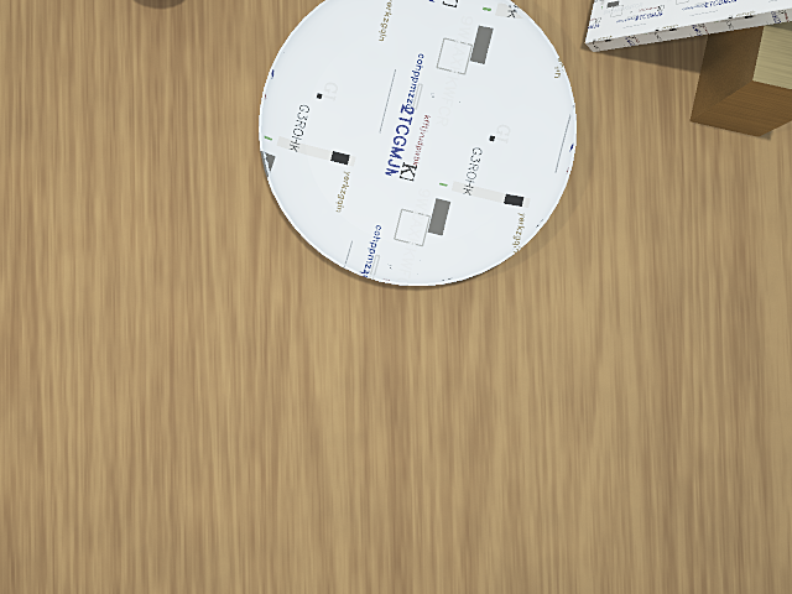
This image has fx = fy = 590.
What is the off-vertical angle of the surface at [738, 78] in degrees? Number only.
0
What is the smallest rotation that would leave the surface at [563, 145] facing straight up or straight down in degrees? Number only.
30
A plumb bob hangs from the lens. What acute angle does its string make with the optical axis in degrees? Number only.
2
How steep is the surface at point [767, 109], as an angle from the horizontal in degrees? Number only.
90
